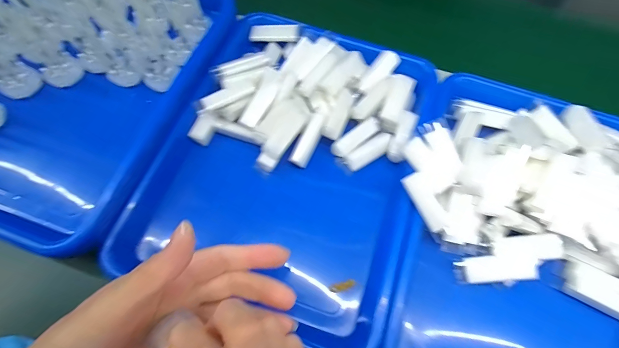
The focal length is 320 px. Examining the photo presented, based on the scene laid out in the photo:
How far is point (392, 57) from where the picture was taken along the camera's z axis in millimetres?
358

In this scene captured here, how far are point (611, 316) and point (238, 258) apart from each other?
0.34 metres

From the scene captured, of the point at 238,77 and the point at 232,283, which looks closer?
the point at 232,283

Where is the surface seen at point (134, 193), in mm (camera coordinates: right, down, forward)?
(-159, 18, 287)

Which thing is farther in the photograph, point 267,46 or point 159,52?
point 267,46

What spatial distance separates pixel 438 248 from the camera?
29.3 cm

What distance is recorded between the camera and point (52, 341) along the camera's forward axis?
16.3 centimetres

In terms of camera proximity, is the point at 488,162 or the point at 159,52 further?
the point at 159,52

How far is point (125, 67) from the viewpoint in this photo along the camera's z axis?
33.7cm

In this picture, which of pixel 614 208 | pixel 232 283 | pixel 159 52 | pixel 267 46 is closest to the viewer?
pixel 232 283

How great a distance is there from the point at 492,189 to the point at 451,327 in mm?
139

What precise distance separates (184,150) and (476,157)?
0.29 m

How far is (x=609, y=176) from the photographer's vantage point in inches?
11.38

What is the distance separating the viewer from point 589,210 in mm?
272

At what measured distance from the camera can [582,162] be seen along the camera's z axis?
284mm

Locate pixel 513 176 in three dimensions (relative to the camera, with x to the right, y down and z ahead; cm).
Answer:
(18.7, 0.2, 28.9)

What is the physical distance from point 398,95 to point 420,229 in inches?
5.75

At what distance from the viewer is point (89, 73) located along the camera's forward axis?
351 mm

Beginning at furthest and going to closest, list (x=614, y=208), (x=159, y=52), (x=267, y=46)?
1. (x=267, y=46)
2. (x=159, y=52)
3. (x=614, y=208)

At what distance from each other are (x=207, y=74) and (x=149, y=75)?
57 mm

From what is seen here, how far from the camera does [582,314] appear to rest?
0.972ft

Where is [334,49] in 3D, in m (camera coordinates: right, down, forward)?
(0.027, -0.137, 0.347)

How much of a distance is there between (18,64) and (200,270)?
0.971 ft
